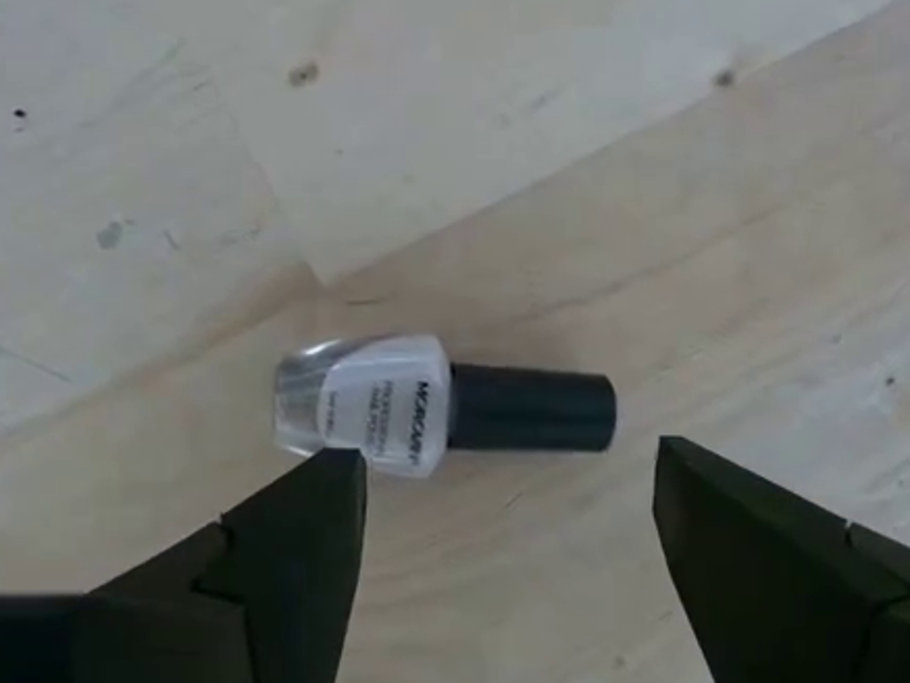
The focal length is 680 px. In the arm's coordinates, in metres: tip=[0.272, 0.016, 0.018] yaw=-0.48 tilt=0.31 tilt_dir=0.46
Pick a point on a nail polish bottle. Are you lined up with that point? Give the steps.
Nail polish bottle: pixel (367, 402)
Spot straight below the gripper: (486, 439)
Offset right in the image ≈ -0.022 m
Offset up in the image ≈ 0.008 m
Image right, in the arm's axes = (cos(yaw), sin(yaw)) = (cos(-0.48), sin(-0.48)) = (0.887, -0.462)
Image up, in the arm's axes = (-sin(yaw), cos(yaw)) = (0.462, 0.887)
Move = offset right · image right + offset up · image up = -0.022 · (0.887, -0.462) + 0.008 · (0.462, 0.887) = (-0.016, 0.017) m
Target = tip + move = (0.272, 0.016) + (-0.016, 0.017) = (0.256, 0.033) m
Length of the move = √((-0.016)² + 0.017²) = 0.023 m
Lined up (within 0.02 m)? 0.023 ≥ 0.02, so no
